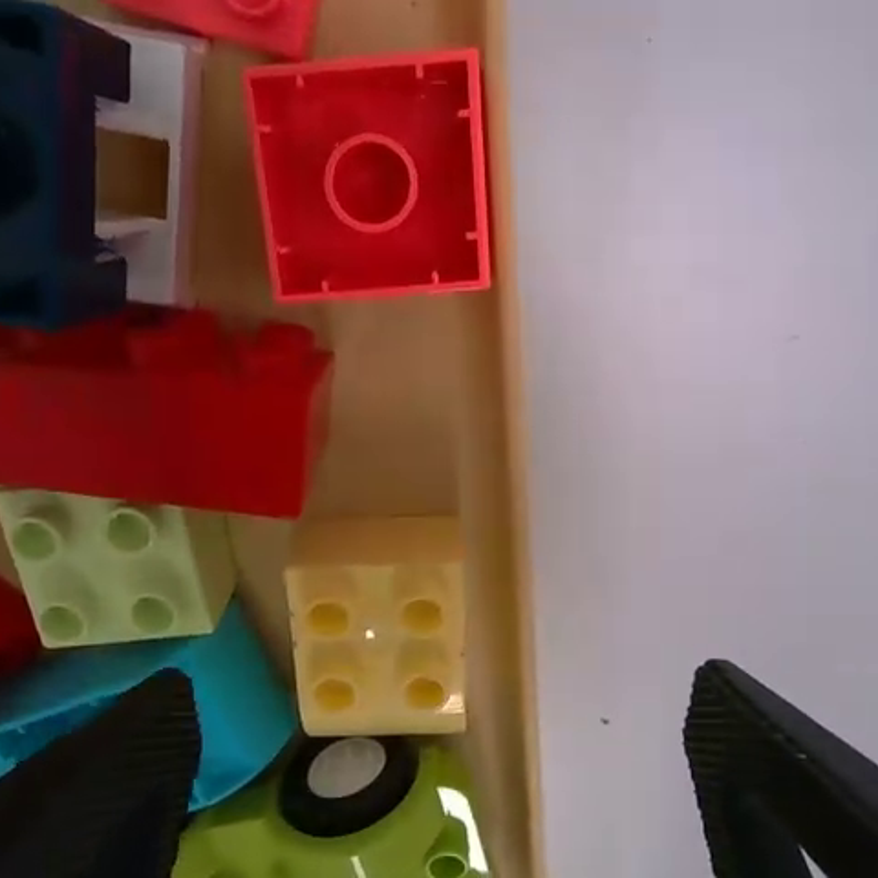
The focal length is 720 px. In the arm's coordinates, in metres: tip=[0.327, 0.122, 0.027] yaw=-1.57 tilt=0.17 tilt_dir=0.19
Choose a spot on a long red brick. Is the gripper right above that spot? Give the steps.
Long red brick: at (88, 412)
Going straight down, the gripper lands at: (450, 585)
Error right in the image: about -0.052 m
Error up in the image: about 0.036 m
Image right, in the arm's axes = (cos(yaw), sin(yaw)) = (cos(-1.57), sin(-1.57)) = (0.001, -1.000)
Image up, in the arm's axes = (-sin(yaw), cos(yaw)) = (1.000, 0.001)
Move = error right * image right + error up * image up = -0.052 * (0.001, -1.000) + 0.036 * (1.000, 0.001) = (0.036, 0.052) m
Target = tip + move = (0.327, 0.122) + (0.036, 0.052) = (0.363, 0.174) m
Distance to move = sqrt(0.036^2 + 0.052^2) = 0.063 m
Lined up (within 0.02 m)? 0.063 >= 0.02, so no
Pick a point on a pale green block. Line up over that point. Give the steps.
Pale green block: at (116, 567)
Going straight down, the gripper lands at: (450, 585)
Error right in the image: about -0.059 m
Error up in the image: about 0.005 m
Image right, in the arm's axes = (cos(yaw), sin(yaw)) = (cos(-1.57), sin(-1.57)) = (0.001, -1.000)
Image up, in the arm's axes = (-sin(yaw), cos(yaw)) = (1.000, 0.001)
Move = error right * image right + error up * image up = -0.059 * (0.001, -1.000) + 0.005 * (1.000, 0.001) = (0.005, 0.059) m
Target = tip + move = (0.327, 0.122) + (0.005, 0.059) = (0.332, 0.181) m
Distance to move = sqrt(0.005^2 + 0.059^2) = 0.059 m
Lined up before the move (within 0.02 m)? 0.059 >= 0.02, so no
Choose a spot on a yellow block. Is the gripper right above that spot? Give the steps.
Yellow block: at (375, 631)
Going straight down, the gripper lands at: (450, 585)
Error right in the image: about -0.014 m
Error up in the image: about -0.009 m
Image right, in the arm's axes = (cos(yaw), sin(yaw)) = (cos(-1.57), sin(-1.57)) = (0.001, -1.000)
Image up, in the arm's axes = (-sin(yaw), cos(yaw)) = (1.000, 0.001)
Move = error right * image right + error up * image up = -0.014 * (0.001, -1.000) + (-0.009) * (1.000, 0.001) = (-0.009, 0.014) m
Target = tip + move = (0.327, 0.122) + (-0.009, 0.014) = (0.318, 0.136) m
Distance to move = sqrt((-0.009)^2 + 0.014^2) = 0.017 m
Lined up (within 0.02 m)? 0.017 < 0.02, so yes
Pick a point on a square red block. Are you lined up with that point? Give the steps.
Square red block: at (372, 174)
Going straight down, the gripper lands at: (450, 585)
Error right in the image: about -0.011 m
Error up in the image: about 0.068 m
Image right, in the arm's axes = (cos(yaw), sin(yaw)) = (cos(-1.57), sin(-1.57)) = (0.001, -1.000)
Image up, in the arm's axes = (-sin(yaw), cos(yaw)) = (1.000, 0.001)
Move = error right * image right + error up * image up = -0.011 * (0.001, -1.000) + 0.068 * (1.000, 0.001) = (0.068, 0.011) m
Target = tip + move = (0.327, 0.122) + (0.068, 0.011) = (0.395, 0.133) m
Distance to move = sqrt(0.068^2 + 0.011^2) = 0.069 m
Lined up (within 0.02 m)? 0.069 >= 0.02, so no
